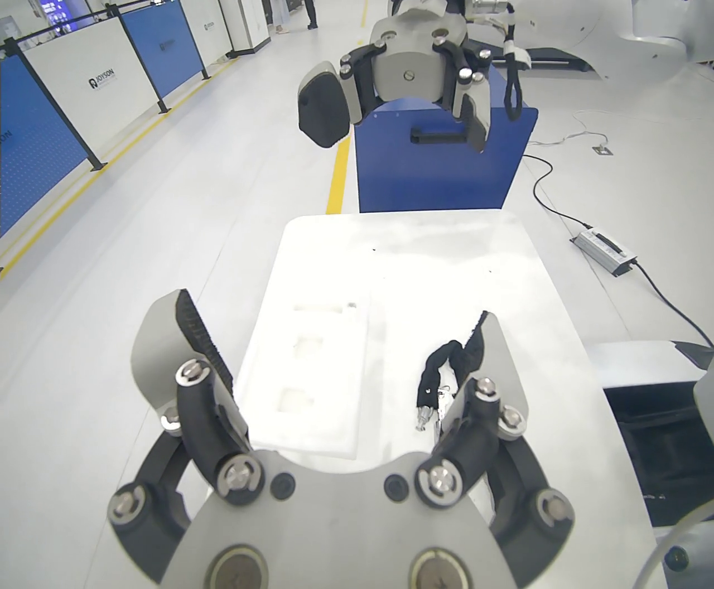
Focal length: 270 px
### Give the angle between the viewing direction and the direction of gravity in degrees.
39

